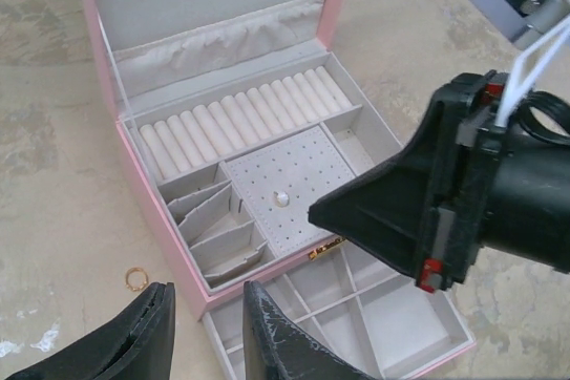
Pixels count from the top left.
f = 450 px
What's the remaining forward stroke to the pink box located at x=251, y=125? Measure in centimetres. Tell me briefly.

26.0 cm in the pointing direction.

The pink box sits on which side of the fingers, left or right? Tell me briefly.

Hmm, right.

